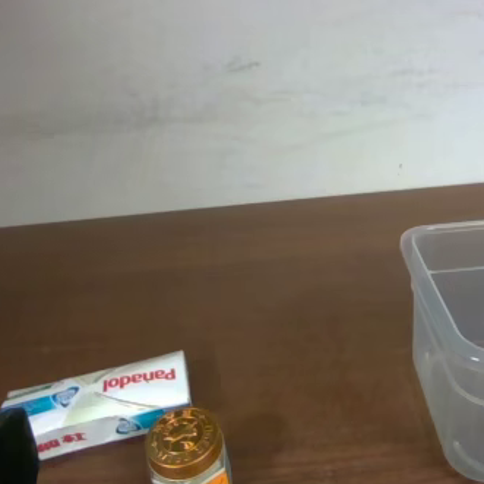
Tell me the end-effector-frame translation to the small gold-lidded jar located at column 184, row 443. In centimetres, please. Left: 4.2 cm, then down: 11.4 cm, then forward: 10.4 cm.
